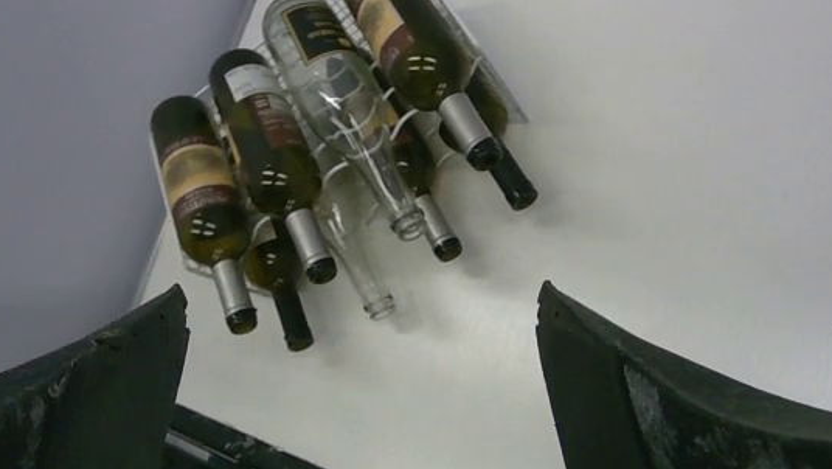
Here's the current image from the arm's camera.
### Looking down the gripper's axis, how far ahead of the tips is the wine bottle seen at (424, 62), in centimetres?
37.0cm.

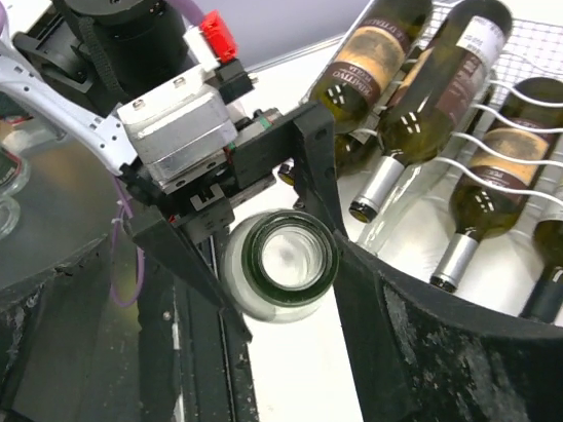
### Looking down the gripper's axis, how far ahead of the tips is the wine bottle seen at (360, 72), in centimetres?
31.4cm.

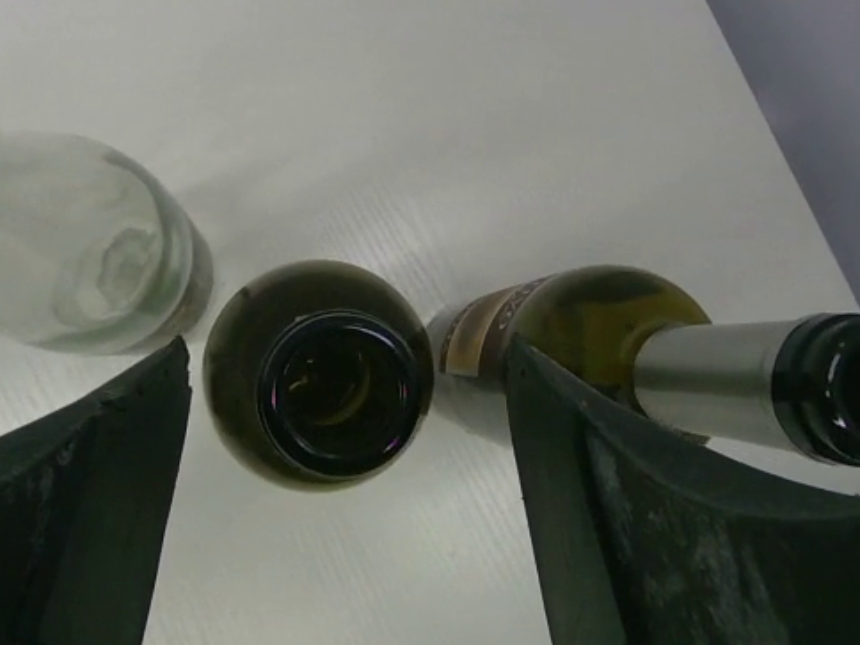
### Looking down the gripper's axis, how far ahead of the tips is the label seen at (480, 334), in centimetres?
7.8cm.

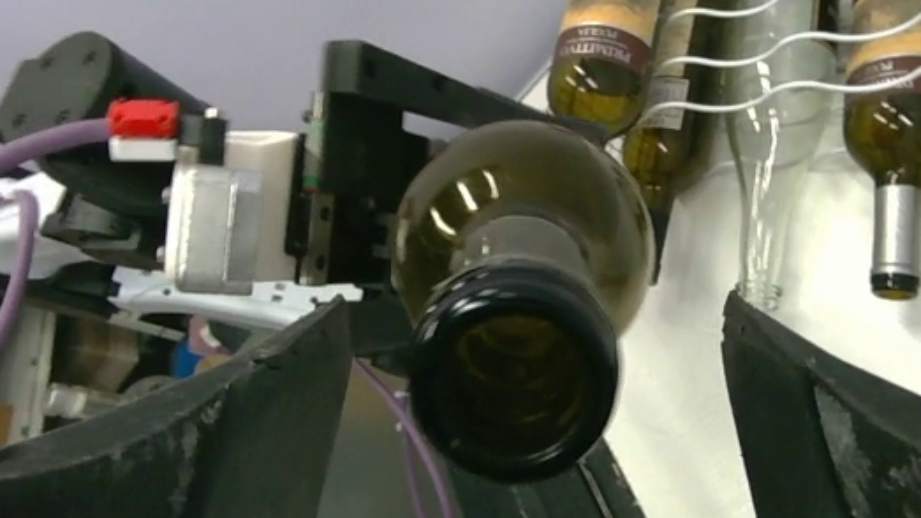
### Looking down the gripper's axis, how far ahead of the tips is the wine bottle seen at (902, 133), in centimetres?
24.0cm.

